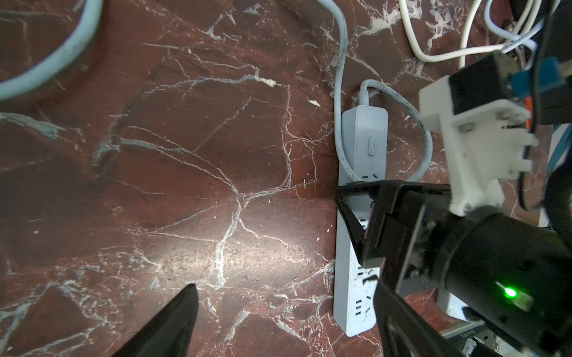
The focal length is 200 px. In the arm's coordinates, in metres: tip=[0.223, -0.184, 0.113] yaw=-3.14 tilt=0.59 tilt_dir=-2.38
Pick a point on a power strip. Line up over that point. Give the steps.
Power strip: at (364, 120)
Where the gripper would land: (238, 227)
Error right in the image ~ 0.122 m
Error up in the image ~ 0.095 m
Image right, in the arm's axes = (cos(yaw), sin(yaw)) = (cos(-3.14), sin(-3.14)) = (-1.000, -0.002)
Image up, in the arm's axes = (-sin(yaw), cos(yaw)) = (0.002, -1.000)
Move = error right * image right + error up * image up = 0.122 * (-1.000, -0.002) + 0.095 * (0.002, -1.000) = (-0.122, -0.095) m
New position = tip + move = (0.223, -0.184) + (-0.122, -0.095) = (0.101, -0.279) m
Distance to move = sqrt((-0.122)**2 + (-0.095)**2) = 0.155 m
Lined up to begin with (within 0.02 m)? 0.155 >= 0.02, so no
